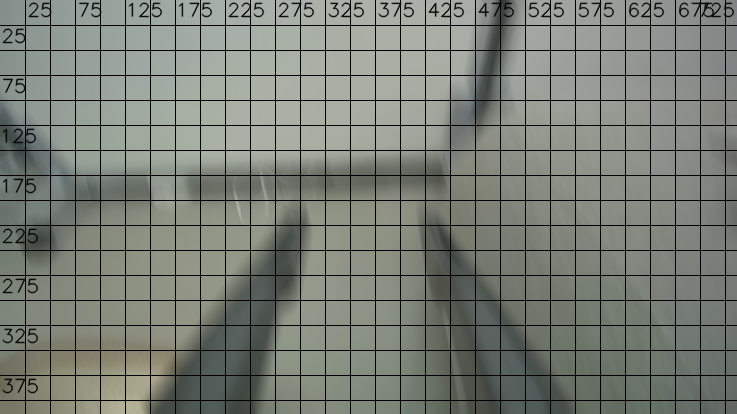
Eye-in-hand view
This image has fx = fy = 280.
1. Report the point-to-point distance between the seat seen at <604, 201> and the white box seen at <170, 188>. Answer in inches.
33.7 in
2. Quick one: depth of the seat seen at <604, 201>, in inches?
6.2 in
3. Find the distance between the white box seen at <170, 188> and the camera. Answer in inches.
28.3 in
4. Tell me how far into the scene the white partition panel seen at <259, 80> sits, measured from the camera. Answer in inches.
21.1 in
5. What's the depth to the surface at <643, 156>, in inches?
6.6 in
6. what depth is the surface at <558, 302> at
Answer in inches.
5.8 in
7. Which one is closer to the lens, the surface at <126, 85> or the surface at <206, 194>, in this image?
The surface at <126, 85>
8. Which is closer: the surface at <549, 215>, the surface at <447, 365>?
The surface at <549, 215>
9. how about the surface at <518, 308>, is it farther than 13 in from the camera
No
